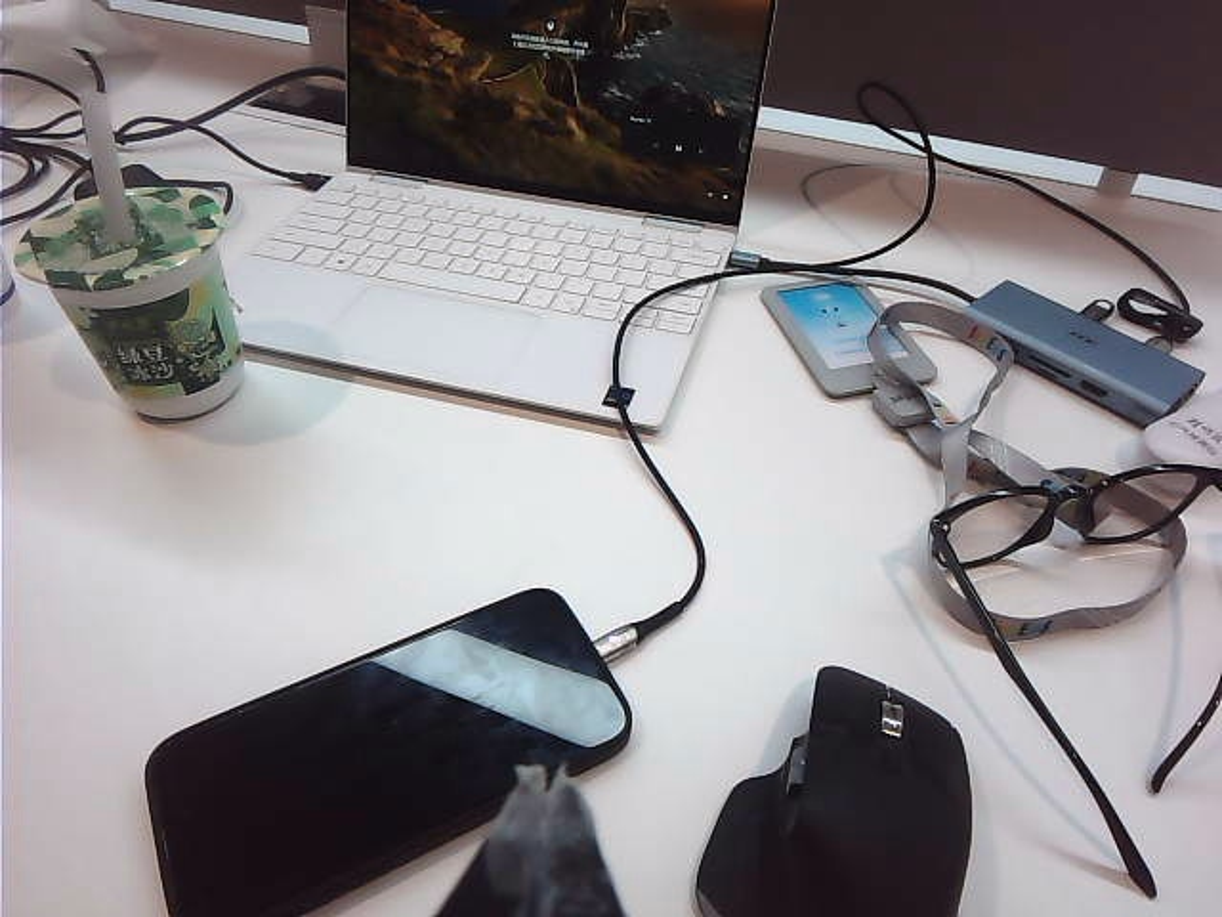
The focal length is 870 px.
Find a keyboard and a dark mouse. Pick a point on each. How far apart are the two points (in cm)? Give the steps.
Keyboard: at (520, 253), depth ≈ 57.1 cm
Dark mouse: at (854, 830), depth ≈ 26.3 cm
Offset across the image ≈ 28.1 cm
Depth offset = 57.1 - 26.3 = 30.8 cm
Straight-line distance = sqrt(offset across the image^2 + depth offset^2) = sqrt(28.1^2 + 30.8^2) = 41.7 cm
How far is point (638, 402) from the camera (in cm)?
46.5
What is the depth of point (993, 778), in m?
0.322
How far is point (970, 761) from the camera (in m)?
0.327
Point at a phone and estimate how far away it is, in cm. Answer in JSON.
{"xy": [312, 788], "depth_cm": 30.6}
